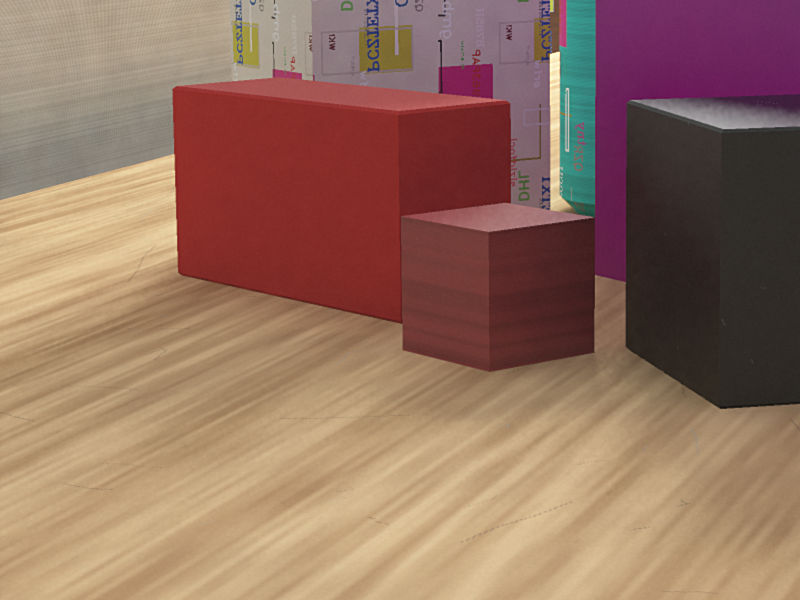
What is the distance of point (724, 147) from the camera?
551 mm

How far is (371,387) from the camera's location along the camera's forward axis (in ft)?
1.942

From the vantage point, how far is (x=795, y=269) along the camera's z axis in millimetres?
560

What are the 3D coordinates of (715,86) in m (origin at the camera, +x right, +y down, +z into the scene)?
(0.092, -0.062, 0.687)

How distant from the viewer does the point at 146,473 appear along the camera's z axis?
1.677 ft

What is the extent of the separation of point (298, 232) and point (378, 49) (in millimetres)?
109

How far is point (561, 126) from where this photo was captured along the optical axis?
0.872 metres

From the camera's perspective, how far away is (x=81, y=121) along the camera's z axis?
1.166 metres

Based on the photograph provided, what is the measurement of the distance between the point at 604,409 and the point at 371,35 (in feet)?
0.842

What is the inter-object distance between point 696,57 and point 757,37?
0.092 feet

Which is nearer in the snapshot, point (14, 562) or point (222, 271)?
point (14, 562)

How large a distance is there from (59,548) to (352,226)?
243 mm

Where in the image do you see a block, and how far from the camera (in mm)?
(325, 183), 690 mm

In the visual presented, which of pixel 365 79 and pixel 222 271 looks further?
pixel 365 79

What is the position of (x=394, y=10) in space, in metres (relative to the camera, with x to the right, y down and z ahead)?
(-0.002, -0.097, 0.790)

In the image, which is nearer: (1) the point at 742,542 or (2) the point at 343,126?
(1) the point at 742,542

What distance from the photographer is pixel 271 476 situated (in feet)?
1.664

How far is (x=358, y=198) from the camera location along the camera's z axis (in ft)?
2.227
